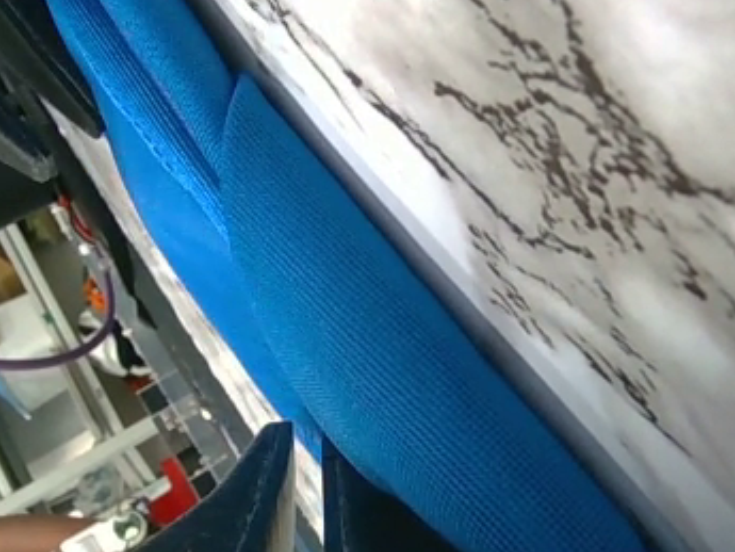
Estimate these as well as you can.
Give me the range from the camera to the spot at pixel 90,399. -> around 2222 millimeters
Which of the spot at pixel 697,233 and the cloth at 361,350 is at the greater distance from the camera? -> the cloth at 361,350
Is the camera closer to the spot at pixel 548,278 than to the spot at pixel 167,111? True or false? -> true
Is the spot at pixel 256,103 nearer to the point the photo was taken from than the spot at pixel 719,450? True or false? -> false
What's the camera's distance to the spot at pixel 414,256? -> around 95 millimeters
